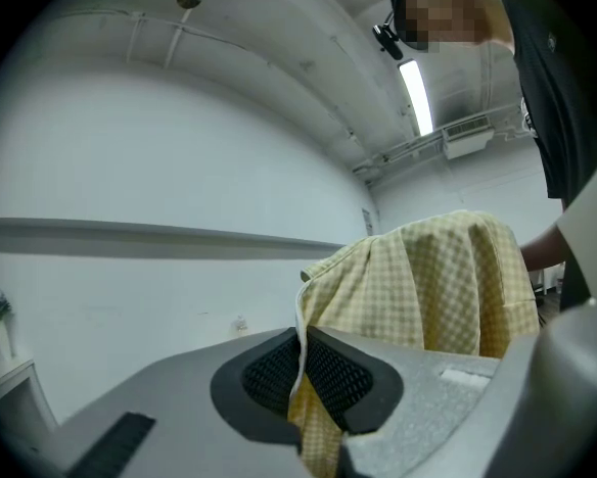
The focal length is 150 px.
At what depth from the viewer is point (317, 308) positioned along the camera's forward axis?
0.114 m

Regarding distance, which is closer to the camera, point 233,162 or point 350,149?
point 233,162

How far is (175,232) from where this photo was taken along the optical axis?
30.03 inches

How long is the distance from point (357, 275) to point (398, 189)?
3.726m

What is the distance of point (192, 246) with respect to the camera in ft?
2.810

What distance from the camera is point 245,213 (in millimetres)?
1071

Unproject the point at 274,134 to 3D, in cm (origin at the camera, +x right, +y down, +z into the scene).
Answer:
(-26.8, -114.7, 151.6)

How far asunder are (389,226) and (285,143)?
2714 millimetres

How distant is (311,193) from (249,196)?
0.783 m

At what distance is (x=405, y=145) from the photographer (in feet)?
7.617

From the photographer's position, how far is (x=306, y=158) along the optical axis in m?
1.816

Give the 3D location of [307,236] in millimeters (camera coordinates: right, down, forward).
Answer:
(83, -25, 1469)

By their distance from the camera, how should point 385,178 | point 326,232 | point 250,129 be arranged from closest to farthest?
point 250,129
point 326,232
point 385,178

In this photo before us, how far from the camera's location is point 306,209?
156.0 centimetres

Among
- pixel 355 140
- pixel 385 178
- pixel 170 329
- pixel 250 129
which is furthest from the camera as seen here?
pixel 385 178

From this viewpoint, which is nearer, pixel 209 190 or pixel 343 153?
pixel 209 190

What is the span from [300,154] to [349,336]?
1.975 metres

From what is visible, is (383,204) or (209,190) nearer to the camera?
(209,190)

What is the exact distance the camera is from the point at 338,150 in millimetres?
2360

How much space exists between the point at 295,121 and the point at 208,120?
4.110ft

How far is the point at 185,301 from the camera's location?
0.748 meters

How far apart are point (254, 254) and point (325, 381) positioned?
1.123 metres

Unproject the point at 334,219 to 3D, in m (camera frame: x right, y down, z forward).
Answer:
(0.456, -0.254, 1.911)
